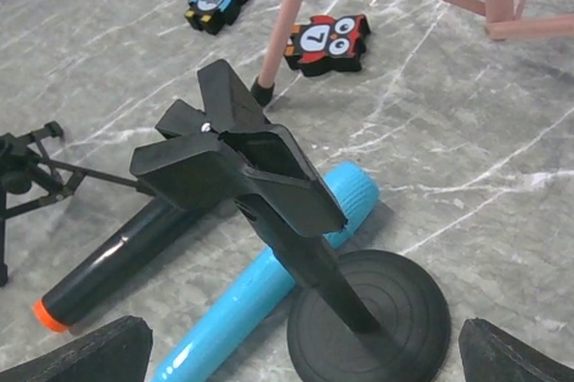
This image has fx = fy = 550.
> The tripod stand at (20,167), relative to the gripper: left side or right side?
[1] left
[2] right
1
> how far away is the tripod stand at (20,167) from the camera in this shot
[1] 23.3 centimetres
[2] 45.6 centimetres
2
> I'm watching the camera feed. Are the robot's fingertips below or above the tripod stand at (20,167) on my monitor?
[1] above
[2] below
2
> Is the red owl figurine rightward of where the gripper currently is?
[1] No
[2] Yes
2
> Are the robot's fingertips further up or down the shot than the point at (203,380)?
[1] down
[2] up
2
